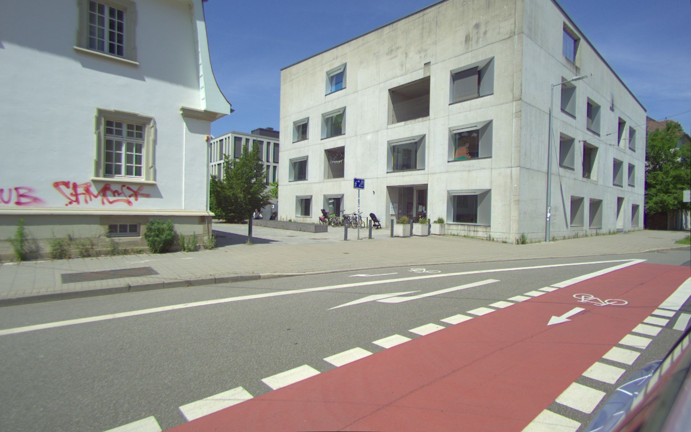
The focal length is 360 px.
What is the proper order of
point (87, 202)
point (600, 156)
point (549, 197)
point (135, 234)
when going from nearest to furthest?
point (87, 202) → point (135, 234) → point (549, 197) → point (600, 156)

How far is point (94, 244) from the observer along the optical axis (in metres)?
9.59

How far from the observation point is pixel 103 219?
31.9ft

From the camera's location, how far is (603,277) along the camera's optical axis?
8.59 m

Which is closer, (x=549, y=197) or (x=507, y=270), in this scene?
(x=507, y=270)

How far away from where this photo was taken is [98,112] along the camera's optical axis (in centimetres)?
968

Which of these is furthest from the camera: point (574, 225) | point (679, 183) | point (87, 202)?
point (679, 183)

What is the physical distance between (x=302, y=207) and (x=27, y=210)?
29170mm

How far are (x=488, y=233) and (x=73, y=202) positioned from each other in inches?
706

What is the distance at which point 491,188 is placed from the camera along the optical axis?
66.1 ft

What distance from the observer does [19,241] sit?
854 cm

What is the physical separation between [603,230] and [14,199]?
3337 centimetres

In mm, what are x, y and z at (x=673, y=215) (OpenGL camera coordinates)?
(36513, -346, -39225)

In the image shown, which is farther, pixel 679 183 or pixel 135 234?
pixel 679 183

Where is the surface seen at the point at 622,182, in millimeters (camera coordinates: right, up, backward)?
(24742, 2495, -31346)

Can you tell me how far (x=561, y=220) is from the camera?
2161 cm

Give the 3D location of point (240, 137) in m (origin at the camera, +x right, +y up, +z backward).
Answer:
(-16.31, 11.57, -58.05)

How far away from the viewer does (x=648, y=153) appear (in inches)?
1459

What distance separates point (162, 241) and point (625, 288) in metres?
11.6

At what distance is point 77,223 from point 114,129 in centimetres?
280

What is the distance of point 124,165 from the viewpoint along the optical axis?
10252 millimetres

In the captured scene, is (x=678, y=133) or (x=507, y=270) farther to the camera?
(x=678, y=133)

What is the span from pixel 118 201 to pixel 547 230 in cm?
2070
